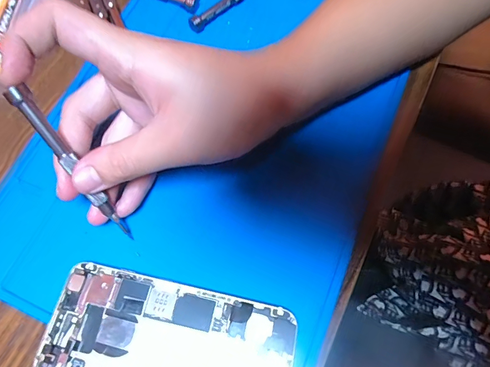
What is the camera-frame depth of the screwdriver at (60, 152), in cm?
20.6
